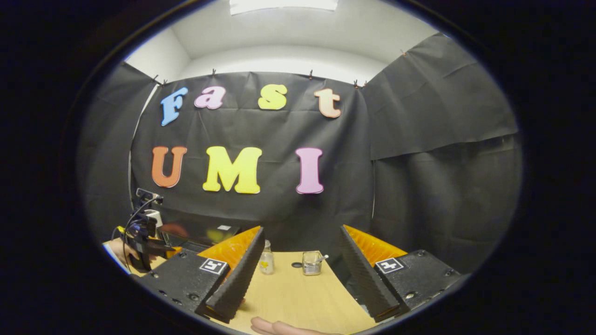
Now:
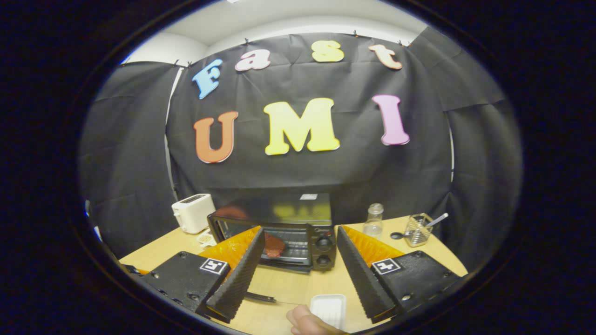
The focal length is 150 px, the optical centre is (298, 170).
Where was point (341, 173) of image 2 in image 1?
[258, 211]
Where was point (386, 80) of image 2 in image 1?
[317, 131]
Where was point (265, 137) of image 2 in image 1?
[204, 175]
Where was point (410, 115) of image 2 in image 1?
[332, 165]
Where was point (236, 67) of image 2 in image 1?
[195, 102]
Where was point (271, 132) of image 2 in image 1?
[208, 171]
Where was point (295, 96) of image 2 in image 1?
[232, 143]
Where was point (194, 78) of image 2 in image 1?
[163, 101]
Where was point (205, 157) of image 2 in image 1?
[157, 181]
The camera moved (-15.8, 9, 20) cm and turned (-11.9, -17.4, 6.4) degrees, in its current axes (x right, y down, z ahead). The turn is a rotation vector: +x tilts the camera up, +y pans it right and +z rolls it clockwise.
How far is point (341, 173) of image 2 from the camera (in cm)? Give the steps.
Same point in image 1: (258, 211)
Lens distortion: too large to triangulate
Estimated depth ≈ 69.5 cm
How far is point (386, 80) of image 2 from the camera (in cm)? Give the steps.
Same point in image 1: (317, 131)
Lens distortion: too large to triangulate
Estimated depth ≈ 61.2 cm
